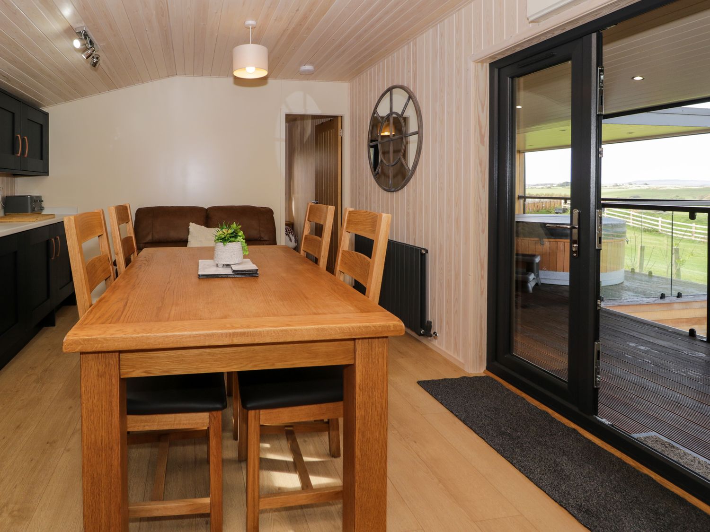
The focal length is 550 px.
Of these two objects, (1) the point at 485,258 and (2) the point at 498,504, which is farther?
(1) the point at 485,258

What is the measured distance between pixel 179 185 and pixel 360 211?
4.10 meters

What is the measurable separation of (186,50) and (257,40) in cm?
70

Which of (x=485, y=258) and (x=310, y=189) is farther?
(x=310, y=189)

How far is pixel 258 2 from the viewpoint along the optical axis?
132 inches

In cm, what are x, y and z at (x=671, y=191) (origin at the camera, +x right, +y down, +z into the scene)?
(265, -62, 457)

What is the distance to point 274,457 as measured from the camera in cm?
233

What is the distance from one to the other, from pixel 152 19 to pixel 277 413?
2973mm

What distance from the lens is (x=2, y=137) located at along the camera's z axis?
4109 mm

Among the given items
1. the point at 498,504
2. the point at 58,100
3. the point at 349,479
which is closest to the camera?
the point at 349,479

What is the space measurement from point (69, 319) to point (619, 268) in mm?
4657

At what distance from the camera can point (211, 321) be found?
134cm

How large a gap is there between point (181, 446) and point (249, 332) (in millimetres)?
1389

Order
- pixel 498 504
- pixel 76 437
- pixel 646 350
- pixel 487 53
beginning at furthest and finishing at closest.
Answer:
1. pixel 646 350
2. pixel 487 53
3. pixel 76 437
4. pixel 498 504

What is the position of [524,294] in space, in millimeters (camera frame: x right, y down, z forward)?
(989, 166, 3182)

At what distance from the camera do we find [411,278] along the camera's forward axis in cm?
404

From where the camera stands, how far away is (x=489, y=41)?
311cm

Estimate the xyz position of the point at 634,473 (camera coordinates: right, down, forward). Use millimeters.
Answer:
(1102, 818, 2148)

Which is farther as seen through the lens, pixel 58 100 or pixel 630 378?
pixel 58 100

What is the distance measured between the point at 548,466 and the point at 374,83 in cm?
385

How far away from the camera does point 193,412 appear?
5.29 feet

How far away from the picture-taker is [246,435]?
202 cm

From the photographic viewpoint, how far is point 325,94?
231 inches
